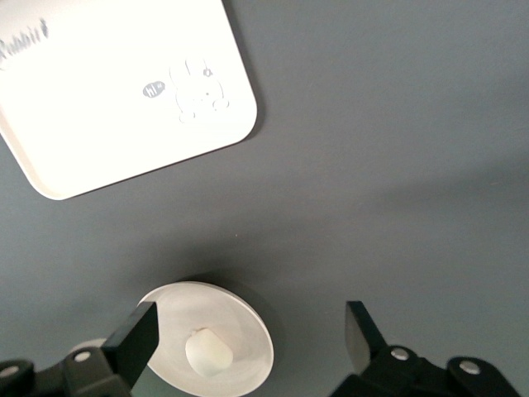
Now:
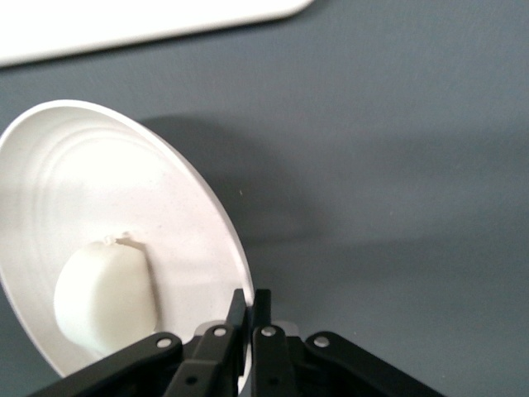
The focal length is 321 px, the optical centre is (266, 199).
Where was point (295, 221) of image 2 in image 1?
[269, 247]
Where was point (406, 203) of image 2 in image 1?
[333, 228]
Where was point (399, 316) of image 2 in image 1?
[350, 298]
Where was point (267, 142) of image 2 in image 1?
[242, 205]
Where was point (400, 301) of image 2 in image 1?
[347, 288]
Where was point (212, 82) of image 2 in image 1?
[205, 177]
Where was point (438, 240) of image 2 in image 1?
[360, 248]
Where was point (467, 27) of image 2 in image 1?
[340, 127]
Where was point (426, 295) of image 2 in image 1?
[363, 283]
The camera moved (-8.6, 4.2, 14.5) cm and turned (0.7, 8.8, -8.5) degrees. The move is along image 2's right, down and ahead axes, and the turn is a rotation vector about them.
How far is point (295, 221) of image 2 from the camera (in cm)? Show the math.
In image 1: (269, 247)
Lens distortion: small
Corrected for the turn = (269, 247) rotated by (-0.7, -8.8, 8.5) degrees = (212, 248)
Shift in x = 212 - 295 = -83 px
Pixels from centre = 212 - 266 = -54 px
Depth = (focal length * move right - pixels from centre * move ahead) / shift = (321 * (-8.6) - (-54) * 14.5) / (-83) = (-2760.6 - (-783)) / (-83) = -1977.6 / (-83) = 23.8 cm
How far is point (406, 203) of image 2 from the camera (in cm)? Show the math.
In image 1: (333, 228)
Lens distortion: small
Corrected for the turn = (333, 228) rotated by (-0.7, -8.8, 8.5) degrees = (278, 237)
Shift in x = 278 - 406 = -128 px
Pixels from centre = 278 - 266 = 12 px
Depth = (focal length * move right - pixels from centre * move ahead) / shift = (321 * (-8.6) - 12 * 14.5) / (-128) = (-2760.6 - 174) / (-128) = -2934.6 / (-128) = 22.9 cm
